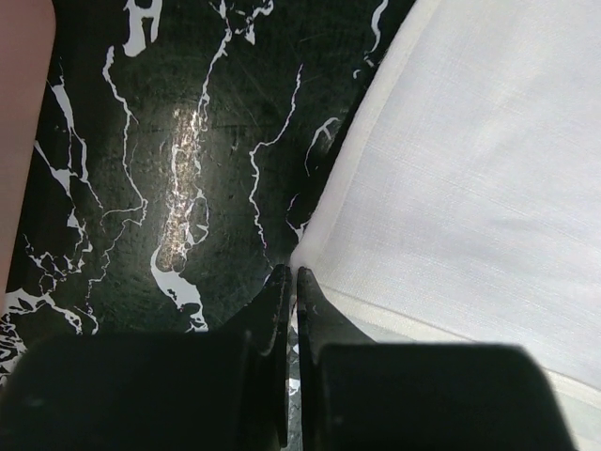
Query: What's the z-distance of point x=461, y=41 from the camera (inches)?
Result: 6.1 inches
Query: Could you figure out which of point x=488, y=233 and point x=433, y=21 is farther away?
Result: point x=488, y=233
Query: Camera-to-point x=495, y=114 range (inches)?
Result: 6.5 inches
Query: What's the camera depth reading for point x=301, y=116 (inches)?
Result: 6.1 inches
